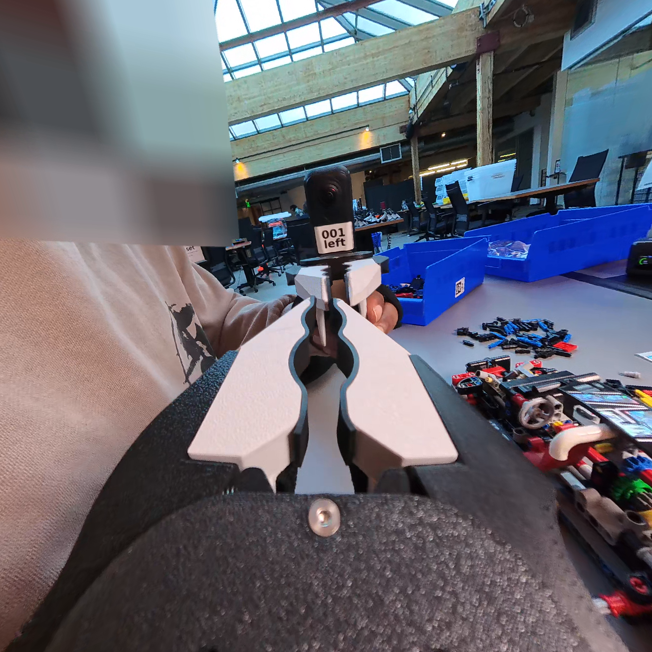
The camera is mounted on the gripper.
The scene depth at pixel x=637, y=169 is 391 centimetres.
Between pixel x=41, y=357 and pixel x=485, y=429, the nearer to the camera turns out to be pixel x=485, y=429.
Checking pixel x=125, y=290 against pixel x=526, y=355, the farther from the camera turns out to be pixel x=526, y=355.
Pixel x=460, y=70 lies at roughly 494 centimetres from the camera.
